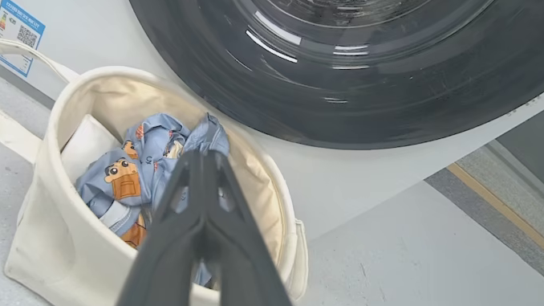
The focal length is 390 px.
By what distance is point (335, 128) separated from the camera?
480 millimetres

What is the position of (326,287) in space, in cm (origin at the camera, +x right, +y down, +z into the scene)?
(10.2, 25.7, 79.8)

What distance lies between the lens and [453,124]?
1.494 ft

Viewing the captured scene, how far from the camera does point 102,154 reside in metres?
0.467

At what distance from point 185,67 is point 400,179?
0.332 m

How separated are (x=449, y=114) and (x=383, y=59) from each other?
91 millimetres

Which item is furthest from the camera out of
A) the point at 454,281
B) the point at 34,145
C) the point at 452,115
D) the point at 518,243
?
the point at 518,243

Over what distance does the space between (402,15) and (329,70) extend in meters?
0.096

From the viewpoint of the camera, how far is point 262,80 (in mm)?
464

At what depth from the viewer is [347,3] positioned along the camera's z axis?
441mm

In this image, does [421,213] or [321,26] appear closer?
[321,26]

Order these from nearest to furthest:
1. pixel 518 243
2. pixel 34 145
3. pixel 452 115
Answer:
1. pixel 34 145
2. pixel 452 115
3. pixel 518 243

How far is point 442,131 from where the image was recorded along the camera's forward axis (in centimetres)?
46.3

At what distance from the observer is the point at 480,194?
1400 mm

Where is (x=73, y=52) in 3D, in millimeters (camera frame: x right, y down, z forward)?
(-273, -137, 504)

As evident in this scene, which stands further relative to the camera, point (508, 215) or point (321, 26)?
point (508, 215)

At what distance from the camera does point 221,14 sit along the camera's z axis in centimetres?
43.0

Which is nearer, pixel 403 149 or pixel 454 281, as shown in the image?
pixel 403 149

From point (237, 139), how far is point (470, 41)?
291 millimetres

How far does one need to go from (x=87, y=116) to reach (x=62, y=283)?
0.654 ft

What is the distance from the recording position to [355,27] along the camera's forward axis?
45.4 cm

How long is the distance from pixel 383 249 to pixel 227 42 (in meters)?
0.728

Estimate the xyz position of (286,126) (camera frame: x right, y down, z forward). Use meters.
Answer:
(0.018, -0.031, 0.487)
